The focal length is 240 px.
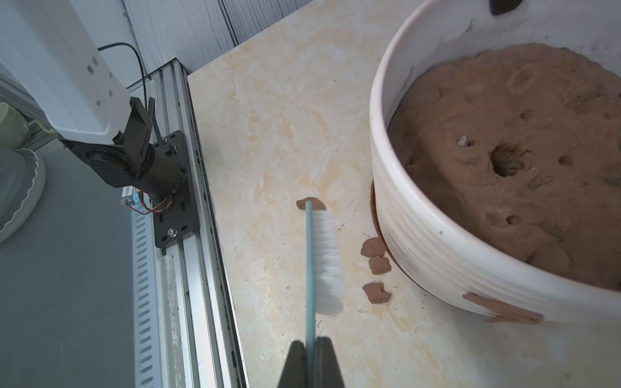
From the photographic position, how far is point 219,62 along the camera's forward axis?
0.51m

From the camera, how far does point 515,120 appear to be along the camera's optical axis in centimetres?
16.8

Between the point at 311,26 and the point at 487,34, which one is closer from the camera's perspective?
the point at 487,34

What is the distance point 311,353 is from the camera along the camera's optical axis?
8.1cm

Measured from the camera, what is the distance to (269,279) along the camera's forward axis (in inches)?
11.54

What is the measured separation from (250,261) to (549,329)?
0.30m

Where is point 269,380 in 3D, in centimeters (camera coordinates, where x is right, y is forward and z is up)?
(-4.5, 25.1, -18.7)

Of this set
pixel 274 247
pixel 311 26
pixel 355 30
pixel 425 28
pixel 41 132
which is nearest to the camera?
pixel 425 28

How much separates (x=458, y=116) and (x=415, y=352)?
0.20m

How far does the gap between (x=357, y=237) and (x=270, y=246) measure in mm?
112

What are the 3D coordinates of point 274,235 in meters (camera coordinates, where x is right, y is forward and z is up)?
(-0.048, 0.315, -0.052)

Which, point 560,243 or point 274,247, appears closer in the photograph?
point 560,243

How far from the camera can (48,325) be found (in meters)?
0.35

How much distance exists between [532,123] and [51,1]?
36.8 centimetres

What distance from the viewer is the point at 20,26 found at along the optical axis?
0.18 meters

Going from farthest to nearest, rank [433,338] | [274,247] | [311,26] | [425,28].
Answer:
[311,26] → [274,247] → [433,338] → [425,28]

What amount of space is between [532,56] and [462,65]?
0.04 metres

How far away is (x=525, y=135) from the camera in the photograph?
163mm

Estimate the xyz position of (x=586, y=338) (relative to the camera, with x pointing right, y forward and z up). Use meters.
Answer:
(0.230, 0.201, -0.112)

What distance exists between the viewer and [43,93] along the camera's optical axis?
21.7cm

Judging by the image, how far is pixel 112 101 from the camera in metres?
0.26

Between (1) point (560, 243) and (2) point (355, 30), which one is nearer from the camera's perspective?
(1) point (560, 243)

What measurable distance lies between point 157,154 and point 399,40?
33.8 centimetres
